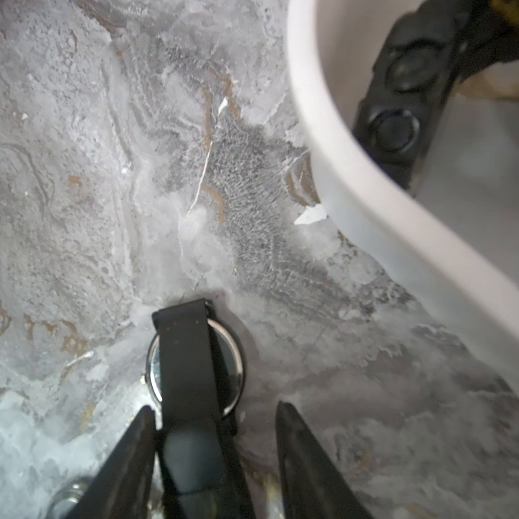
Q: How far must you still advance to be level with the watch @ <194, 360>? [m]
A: 0.012 m
